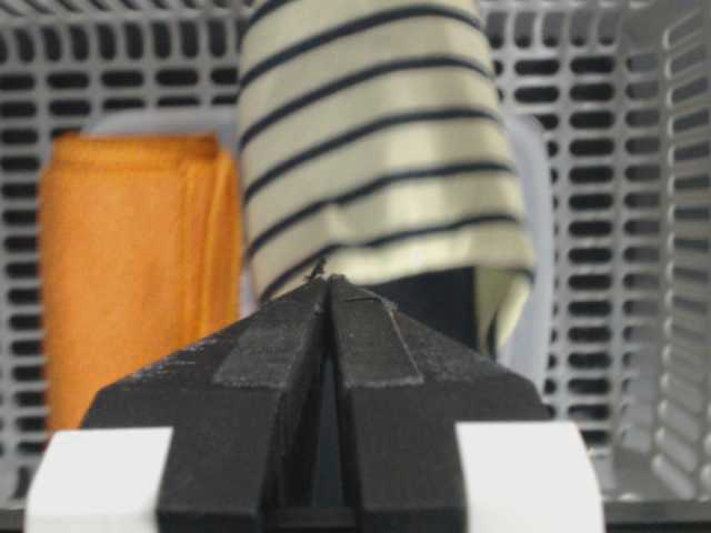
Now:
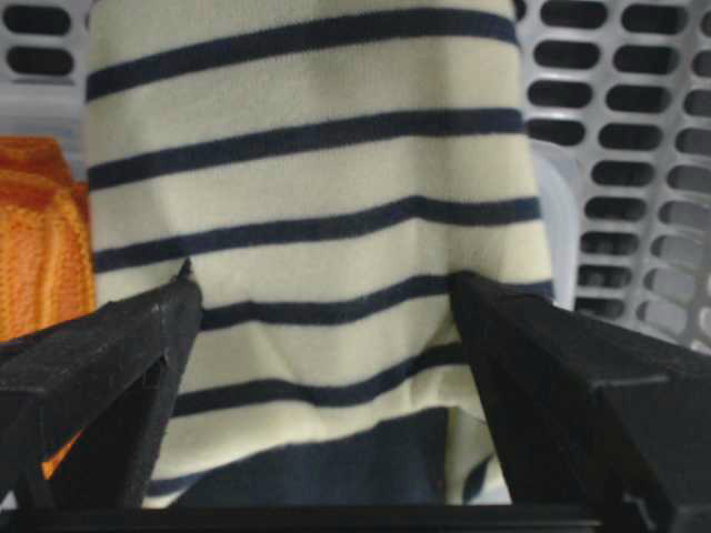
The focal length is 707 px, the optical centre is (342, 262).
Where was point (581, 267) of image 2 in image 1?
[575, 281]
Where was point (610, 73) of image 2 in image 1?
[566, 133]
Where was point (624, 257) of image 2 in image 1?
[604, 265]
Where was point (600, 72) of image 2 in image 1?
[559, 132]
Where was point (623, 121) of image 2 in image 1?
[582, 165]
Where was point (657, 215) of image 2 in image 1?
[621, 231]
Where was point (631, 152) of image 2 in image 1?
[593, 186]
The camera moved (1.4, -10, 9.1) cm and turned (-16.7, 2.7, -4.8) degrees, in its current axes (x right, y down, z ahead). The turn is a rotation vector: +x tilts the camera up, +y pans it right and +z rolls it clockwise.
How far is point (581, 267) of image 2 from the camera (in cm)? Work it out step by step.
In image 1: (575, 281)
Lens distortion: small
With the camera's turn undone = (575, 281) rotated by (16.7, -2.7, 4.8) degrees = (551, 91)
Parallax in y = 91 - 267 = -176 px
Pixels from centre = 91 - 262 = -171 px
Depth = (focal length · move down - pixels from centre · move ahead) / parallax = (707 · (-10) - (-171) · 9.1) / (-176) = (-7070 - (-1556.1)) / (-176) = -5513.9 / (-176) = 31.3 cm
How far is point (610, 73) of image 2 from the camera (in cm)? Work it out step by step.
In image 1: (566, 133)
Lens distortion: small
With the camera's turn undone = (566, 133) rotated by (16.7, -2.7, 4.8) degrees = (570, -74)
Parallax in y = -74 - 73 = -147 px
Pixels from centre = -74 - 262 = -336 px
Depth = (focal length · move down - pixels from centre · move ahead) / parallax = (707 · (-10) - (-336) · 9.1) / (-147) = (-7070 - (-3057.6)) / (-147) = -4012.4 / (-147) = 27.3 cm
